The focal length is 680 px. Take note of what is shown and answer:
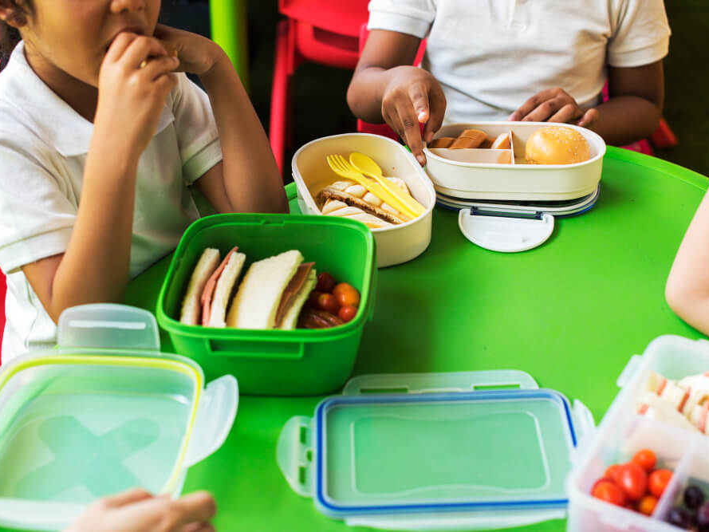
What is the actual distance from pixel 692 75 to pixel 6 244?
2.72 metres

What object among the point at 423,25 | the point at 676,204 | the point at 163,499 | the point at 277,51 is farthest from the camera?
the point at 277,51

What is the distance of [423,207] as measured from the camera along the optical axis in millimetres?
811

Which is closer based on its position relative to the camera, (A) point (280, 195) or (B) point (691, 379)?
(B) point (691, 379)

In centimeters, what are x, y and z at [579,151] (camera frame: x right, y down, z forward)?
(28, -14, 83)

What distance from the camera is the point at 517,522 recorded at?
1.66ft

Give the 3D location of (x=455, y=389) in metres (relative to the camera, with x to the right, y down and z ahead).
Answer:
(0.09, 0.11, 0.62)

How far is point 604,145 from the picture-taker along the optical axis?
857 mm

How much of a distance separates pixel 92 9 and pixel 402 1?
62 cm

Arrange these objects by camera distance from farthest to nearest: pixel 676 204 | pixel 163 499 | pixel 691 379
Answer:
pixel 676 204 > pixel 691 379 > pixel 163 499

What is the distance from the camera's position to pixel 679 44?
2.88 meters

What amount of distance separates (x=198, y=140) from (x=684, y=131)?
2.02 metres

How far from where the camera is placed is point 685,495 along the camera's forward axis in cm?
48

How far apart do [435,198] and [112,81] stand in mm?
371

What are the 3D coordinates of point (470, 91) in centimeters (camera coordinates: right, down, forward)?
(20, -30, 117)

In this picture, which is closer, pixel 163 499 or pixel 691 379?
pixel 163 499

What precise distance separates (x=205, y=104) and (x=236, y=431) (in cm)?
51

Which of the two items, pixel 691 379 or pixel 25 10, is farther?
pixel 25 10

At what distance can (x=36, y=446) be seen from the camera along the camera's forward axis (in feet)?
1.86

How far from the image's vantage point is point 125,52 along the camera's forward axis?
689 millimetres

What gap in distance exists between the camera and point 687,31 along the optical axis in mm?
2961

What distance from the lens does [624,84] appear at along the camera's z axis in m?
1.20

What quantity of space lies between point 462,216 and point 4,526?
575 mm
